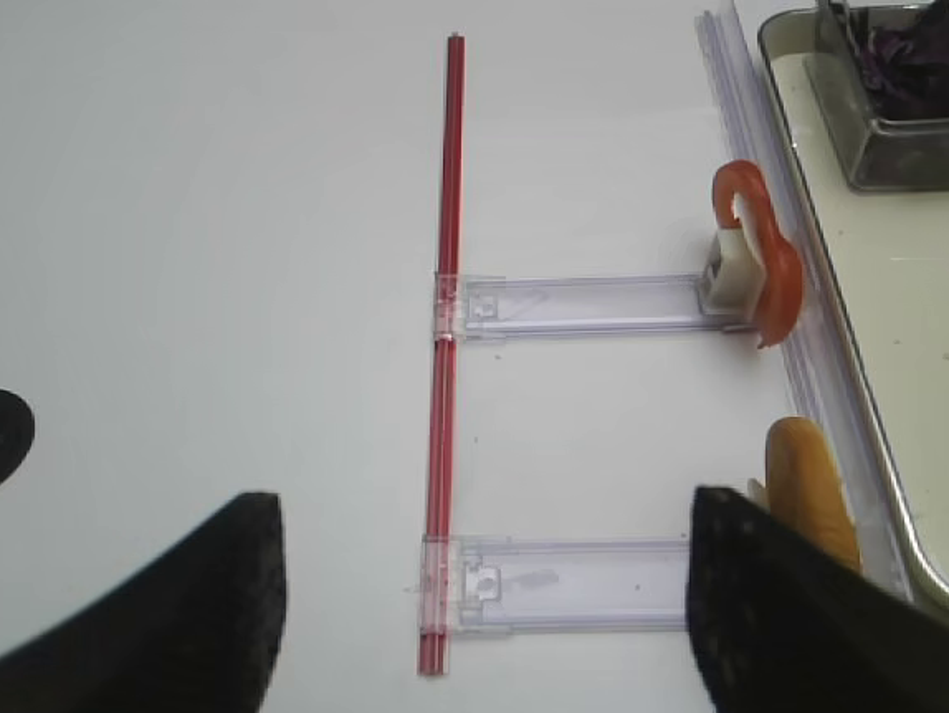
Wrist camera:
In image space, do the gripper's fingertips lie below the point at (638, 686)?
No.
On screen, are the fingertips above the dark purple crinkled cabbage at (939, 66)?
No.
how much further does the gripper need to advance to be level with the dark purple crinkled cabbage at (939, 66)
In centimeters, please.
Approx. 36.2 centimeters.
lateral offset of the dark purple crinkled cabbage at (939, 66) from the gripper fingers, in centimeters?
Right: 25.0 centimeters.
